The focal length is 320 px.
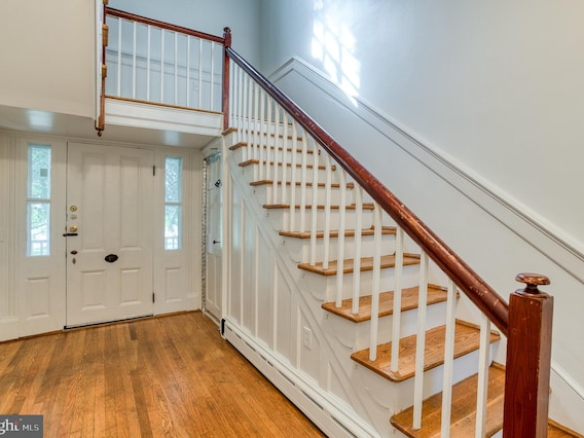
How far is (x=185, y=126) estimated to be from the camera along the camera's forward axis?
2990mm

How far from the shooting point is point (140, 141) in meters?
3.48

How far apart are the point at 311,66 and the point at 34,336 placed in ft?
12.7

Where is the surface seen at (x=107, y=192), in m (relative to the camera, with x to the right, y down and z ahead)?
(-1.99, -0.28, 3.50)

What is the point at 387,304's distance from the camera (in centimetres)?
173

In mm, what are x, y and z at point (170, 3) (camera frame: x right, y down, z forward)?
(-1471, -2608, 3903)

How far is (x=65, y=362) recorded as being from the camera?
8.70 feet

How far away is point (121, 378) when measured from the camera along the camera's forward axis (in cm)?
238

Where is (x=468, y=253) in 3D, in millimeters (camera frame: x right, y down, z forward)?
(1098, 214, 1948)

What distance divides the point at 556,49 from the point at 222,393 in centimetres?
281

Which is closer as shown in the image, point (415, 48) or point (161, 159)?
point (415, 48)

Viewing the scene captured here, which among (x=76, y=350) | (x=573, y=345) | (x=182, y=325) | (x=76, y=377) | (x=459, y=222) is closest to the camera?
(x=573, y=345)

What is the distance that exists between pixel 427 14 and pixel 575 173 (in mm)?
1435

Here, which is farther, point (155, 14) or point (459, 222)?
point (155, 14)

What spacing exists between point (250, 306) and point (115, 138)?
2258mm

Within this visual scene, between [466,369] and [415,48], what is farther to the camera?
[415,48]

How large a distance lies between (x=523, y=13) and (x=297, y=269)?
1.92 metres

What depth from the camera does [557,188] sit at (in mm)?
1575

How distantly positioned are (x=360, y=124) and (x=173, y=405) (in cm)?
248

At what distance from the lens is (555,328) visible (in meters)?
1.58

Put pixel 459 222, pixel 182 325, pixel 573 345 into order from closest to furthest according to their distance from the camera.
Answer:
1. pixel 573 345
2. pixel 459 222
3. pixel 182 325

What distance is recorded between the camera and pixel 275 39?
162 inches

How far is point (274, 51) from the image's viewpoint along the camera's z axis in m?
4.15
